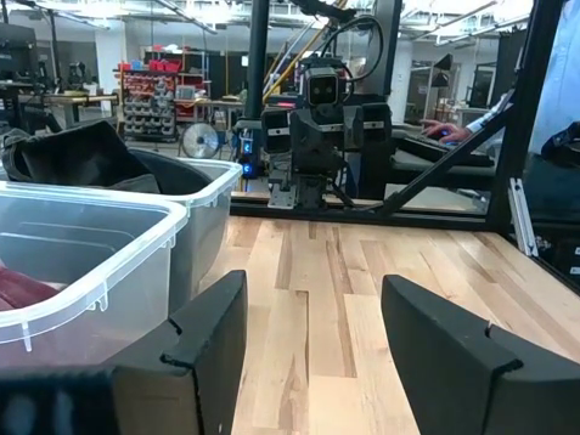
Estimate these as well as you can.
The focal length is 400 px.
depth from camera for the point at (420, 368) 8.5 cm
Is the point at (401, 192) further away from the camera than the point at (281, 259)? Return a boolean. True
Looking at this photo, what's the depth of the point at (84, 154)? 43.4 cm
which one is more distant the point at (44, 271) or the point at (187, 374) The point at (44, 271)
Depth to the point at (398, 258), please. 57.5 cm
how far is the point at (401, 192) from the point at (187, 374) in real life 67.9 cm
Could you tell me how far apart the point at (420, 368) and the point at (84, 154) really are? 44.6 cm
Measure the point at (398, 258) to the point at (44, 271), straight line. 44.2 cm
